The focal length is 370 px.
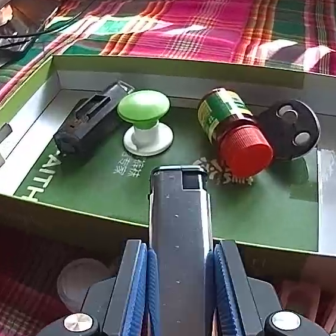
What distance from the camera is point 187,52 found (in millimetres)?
342

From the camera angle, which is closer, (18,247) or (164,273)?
(164,273)

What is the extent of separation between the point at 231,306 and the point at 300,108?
0.176 m

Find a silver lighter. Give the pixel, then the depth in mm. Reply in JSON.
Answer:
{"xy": [180, 267], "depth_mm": 114}

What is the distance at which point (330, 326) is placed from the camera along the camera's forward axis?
137mm

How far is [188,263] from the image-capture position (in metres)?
0.114

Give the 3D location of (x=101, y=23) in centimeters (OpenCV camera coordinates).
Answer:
(-8.0, -17.2, 41.0)

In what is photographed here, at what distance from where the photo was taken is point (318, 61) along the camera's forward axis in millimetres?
318

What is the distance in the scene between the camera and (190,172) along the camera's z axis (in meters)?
0.141

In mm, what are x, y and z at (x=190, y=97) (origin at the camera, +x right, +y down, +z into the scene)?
(18, -54, 280)

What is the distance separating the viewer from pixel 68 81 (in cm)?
30.4

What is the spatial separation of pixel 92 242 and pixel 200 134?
110 millimetres

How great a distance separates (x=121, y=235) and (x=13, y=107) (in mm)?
142

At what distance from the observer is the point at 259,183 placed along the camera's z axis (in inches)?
8.68

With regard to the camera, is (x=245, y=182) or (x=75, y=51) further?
(x=75, y=51)

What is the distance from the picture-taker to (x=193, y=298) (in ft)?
0.354

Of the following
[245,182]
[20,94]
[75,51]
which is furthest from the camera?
[75,51]

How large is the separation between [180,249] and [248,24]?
0.340 m
